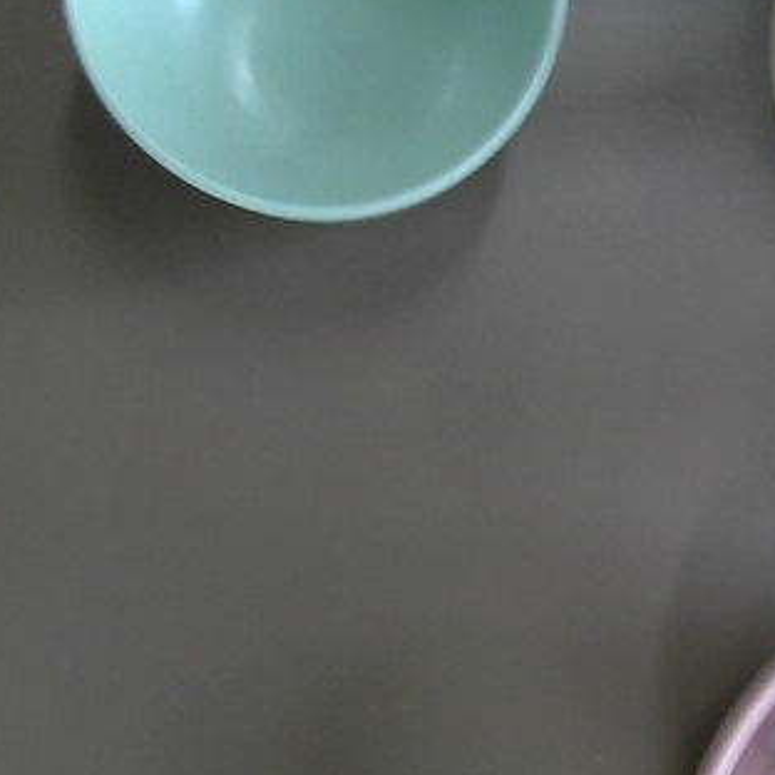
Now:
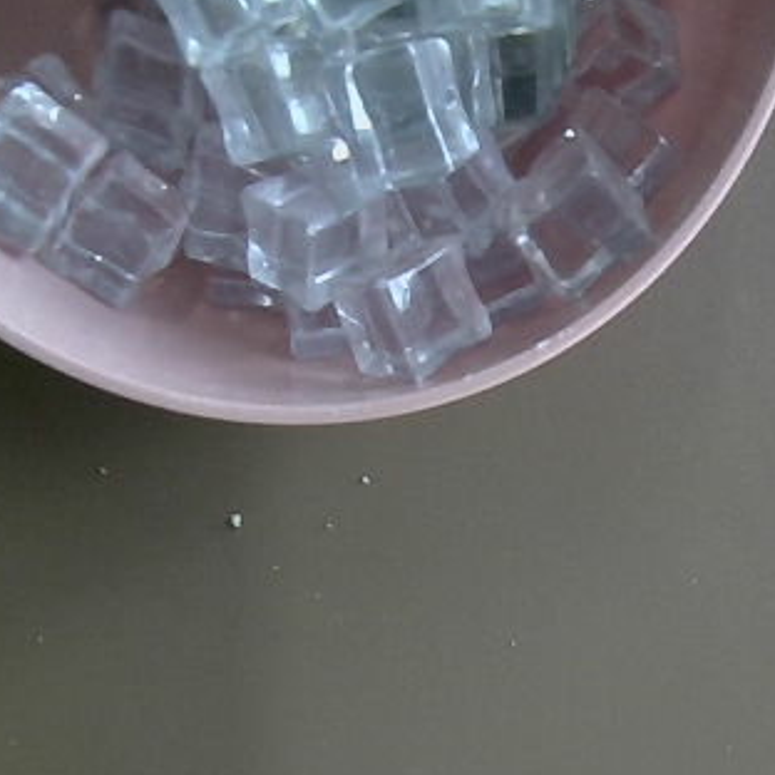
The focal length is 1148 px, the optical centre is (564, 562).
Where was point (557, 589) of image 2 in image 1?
out of view
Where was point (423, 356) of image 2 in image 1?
out of view
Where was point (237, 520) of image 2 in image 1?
out of view
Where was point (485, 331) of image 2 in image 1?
out of view
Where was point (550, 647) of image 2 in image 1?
out of view
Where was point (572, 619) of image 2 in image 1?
out of view
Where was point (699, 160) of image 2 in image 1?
out of view
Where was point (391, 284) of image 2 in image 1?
out of view
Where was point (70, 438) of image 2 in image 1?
out of view
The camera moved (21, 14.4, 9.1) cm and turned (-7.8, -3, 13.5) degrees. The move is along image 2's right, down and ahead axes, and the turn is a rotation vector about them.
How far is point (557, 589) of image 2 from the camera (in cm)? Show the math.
Same point in image 1: out of view, so can't triangulate
Estimated depth ≈ 32.6 cm
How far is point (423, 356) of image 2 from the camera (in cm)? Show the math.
Same point in image 1: out of view, so can't triangulate
Estimated depth ≈ 23.6 cm
